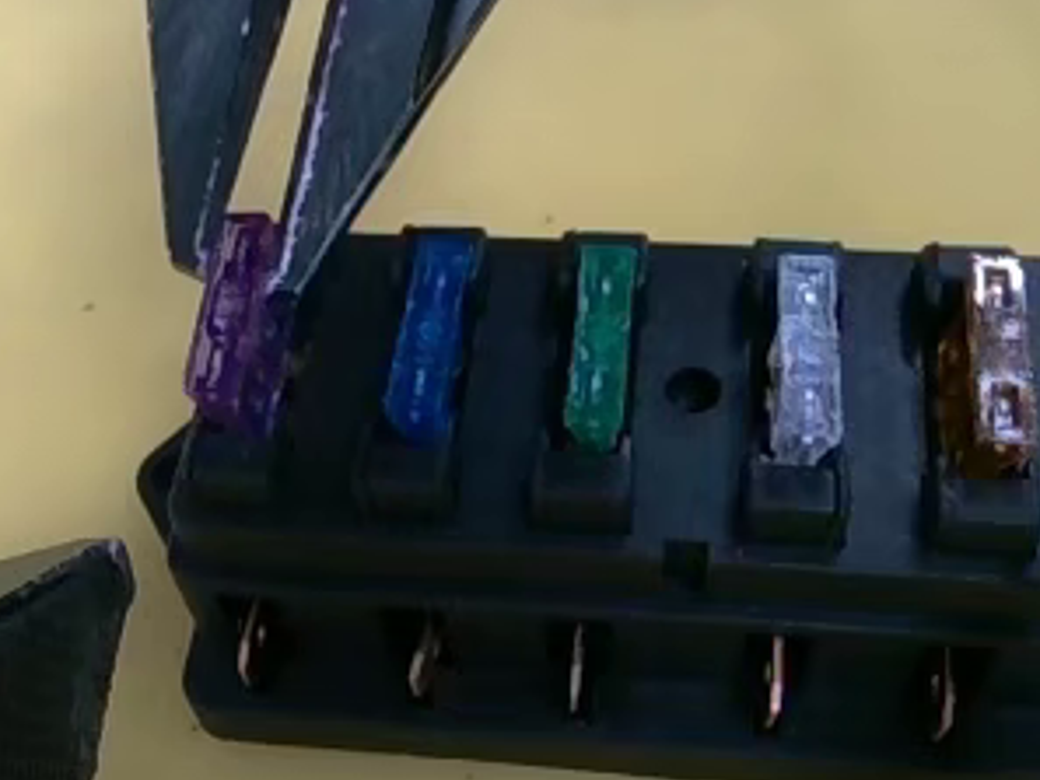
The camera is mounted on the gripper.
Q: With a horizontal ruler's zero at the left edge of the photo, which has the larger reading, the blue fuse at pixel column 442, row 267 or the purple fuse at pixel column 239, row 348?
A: the blue fuse
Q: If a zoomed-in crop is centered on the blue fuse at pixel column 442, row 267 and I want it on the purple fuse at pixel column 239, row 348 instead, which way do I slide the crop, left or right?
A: left
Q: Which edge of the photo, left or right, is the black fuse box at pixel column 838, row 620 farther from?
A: left
